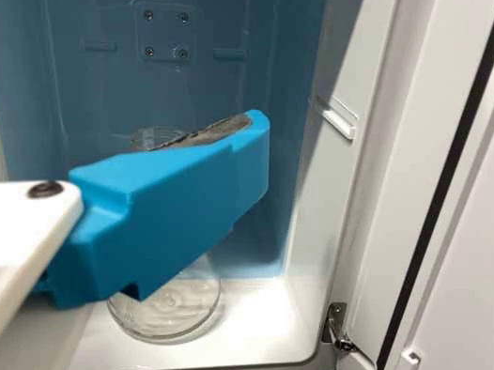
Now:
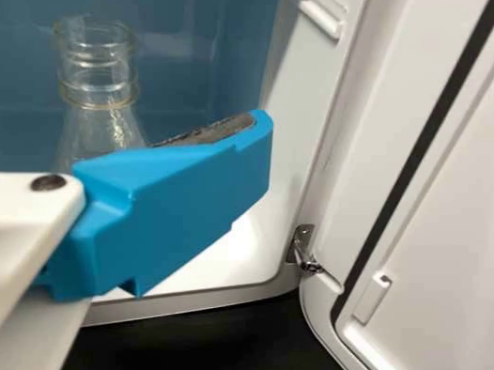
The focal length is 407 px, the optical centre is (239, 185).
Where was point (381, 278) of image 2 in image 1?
[410, 355]
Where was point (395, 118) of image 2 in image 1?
[406, 203]
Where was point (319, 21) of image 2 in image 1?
[338, 126]
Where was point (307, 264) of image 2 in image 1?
[341, 342]
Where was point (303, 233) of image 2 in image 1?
[337, 311]
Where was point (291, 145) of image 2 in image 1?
[321, 227]
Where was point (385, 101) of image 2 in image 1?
[396, 189]
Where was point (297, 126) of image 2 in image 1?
[325, 211]
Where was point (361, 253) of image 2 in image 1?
[389, 329]
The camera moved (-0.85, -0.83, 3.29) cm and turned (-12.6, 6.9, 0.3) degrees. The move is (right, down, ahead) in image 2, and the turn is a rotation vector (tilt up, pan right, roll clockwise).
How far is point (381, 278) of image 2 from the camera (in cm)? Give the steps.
In image 1: (410, 355)
Lens distortion: small
With the camera's turn undone = (410, 355) rotated by (12.6, -6.9, -0.3) degrees = (347, 252)
Parallax in x = 347 - 381 = -34 px
Pixels from centre = 347 - 239 = 108 px
Depth = (focal length * move right - pixels from centre * move ahead) / parallax = (407 * (-0.85) - 108 * 3.29) / (-34) = (-345.95 - 355.32) / (-34) = -701.27 / (-34) = 20.6 cm
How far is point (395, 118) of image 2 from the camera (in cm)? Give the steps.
In image 1: (406, 203)
Lens distortion: small
With the camera's turn undone = (406, 203) rotated by (12.6, -6.9, -0.3) degrees = (353, 113)
Parallax in x = 353 - 395 = -42 px
Pixels from centre = 353 - 239 = 114 px
Depth = (focal length * move right - pixels from centre * move ahead) / parallax = (407 * (-0.85) - 114 * 3.29) / (-42) = (-345.95 - 375.06) / (-42) = -721.01 / (-42) = 17.2 cm
